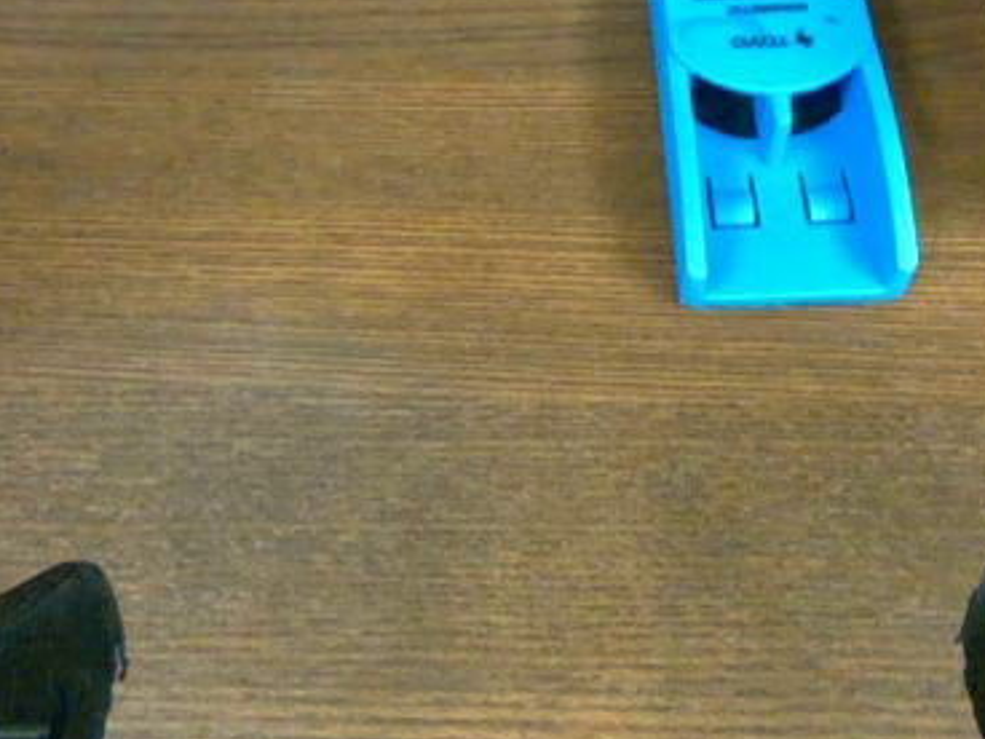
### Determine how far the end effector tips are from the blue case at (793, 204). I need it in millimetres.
137 millimetres

